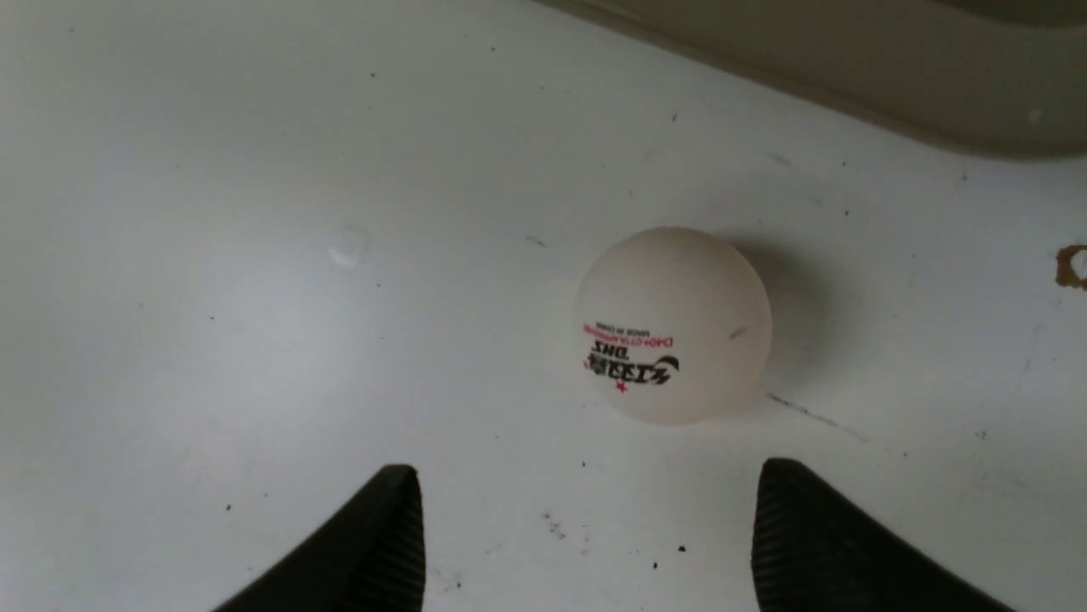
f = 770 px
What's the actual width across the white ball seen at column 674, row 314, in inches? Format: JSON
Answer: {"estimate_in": 1.5}
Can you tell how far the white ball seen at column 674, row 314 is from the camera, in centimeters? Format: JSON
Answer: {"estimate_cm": 14.1}
